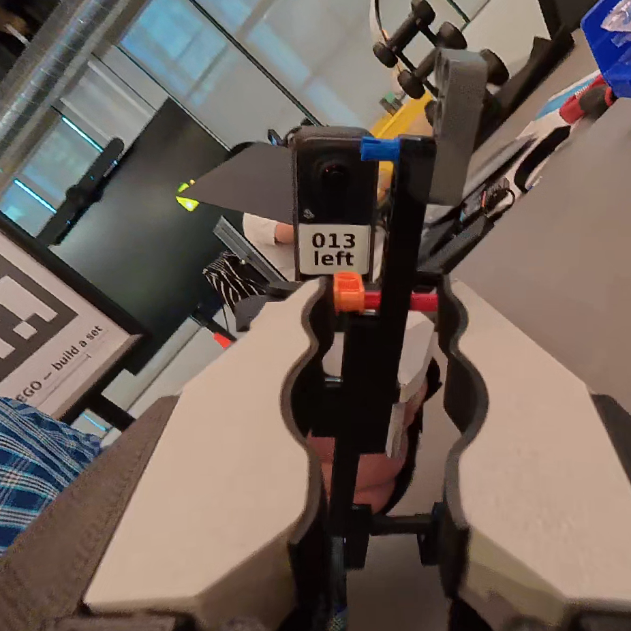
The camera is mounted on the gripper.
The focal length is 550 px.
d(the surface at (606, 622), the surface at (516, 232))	545 millimeters
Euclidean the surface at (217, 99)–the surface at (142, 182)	1655 millimeters
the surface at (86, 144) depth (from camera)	5153 millimeters
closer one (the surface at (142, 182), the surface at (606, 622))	the surface at (606, 622)
